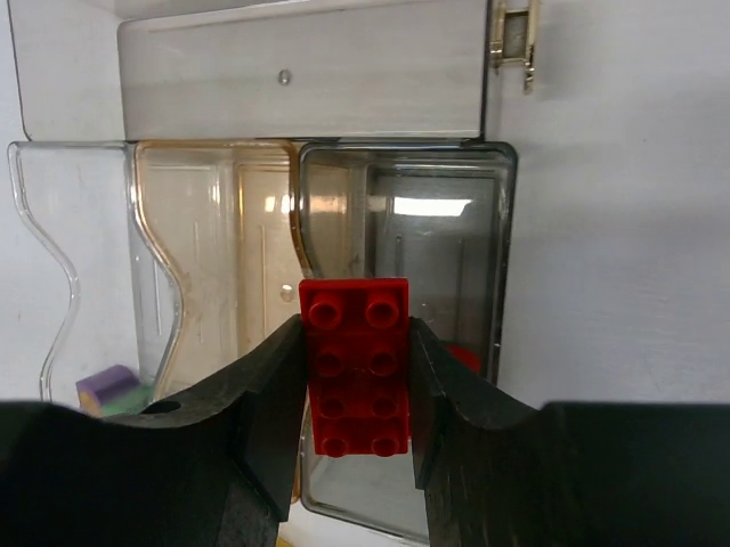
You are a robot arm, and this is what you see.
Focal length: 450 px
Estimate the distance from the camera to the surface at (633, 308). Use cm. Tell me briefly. 20.0 cm, roughly.
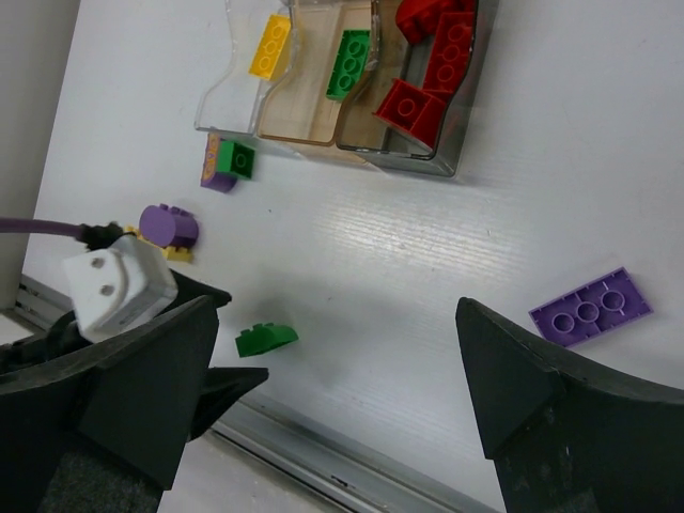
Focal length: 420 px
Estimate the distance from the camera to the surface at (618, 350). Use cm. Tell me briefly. 27.2 cm, roughly.
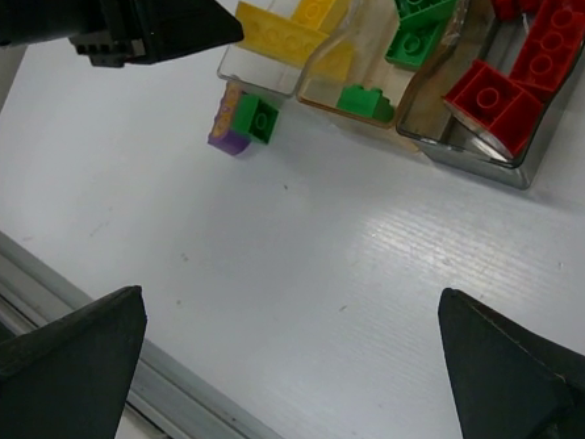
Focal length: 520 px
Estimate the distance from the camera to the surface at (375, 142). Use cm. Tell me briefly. 39.4 cm, roughly.
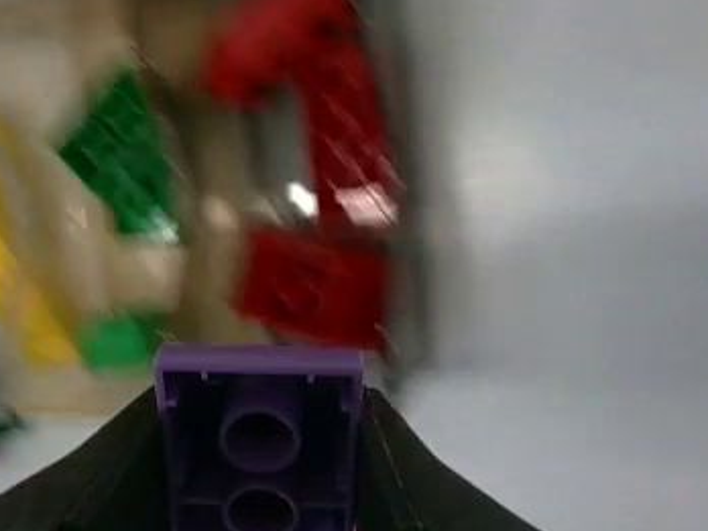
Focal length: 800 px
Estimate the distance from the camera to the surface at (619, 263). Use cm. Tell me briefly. 28.3 cm, roughly.
